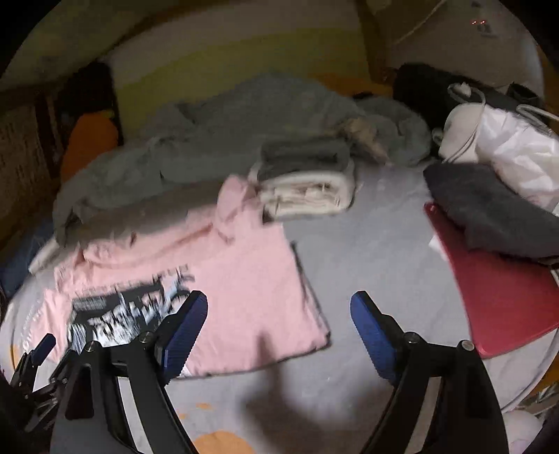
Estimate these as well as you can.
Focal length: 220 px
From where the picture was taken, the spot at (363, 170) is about 393 millimetres away.
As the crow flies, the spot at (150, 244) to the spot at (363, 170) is 430 millimetres.
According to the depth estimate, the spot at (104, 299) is 223 millimetres from the camera.
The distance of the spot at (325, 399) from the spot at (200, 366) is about 109 millimetres.
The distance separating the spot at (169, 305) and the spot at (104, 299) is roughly 130 millimetres.
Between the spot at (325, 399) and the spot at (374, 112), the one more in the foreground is the spot at (325, 399).
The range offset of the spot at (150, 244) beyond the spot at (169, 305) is 128 millimetres.
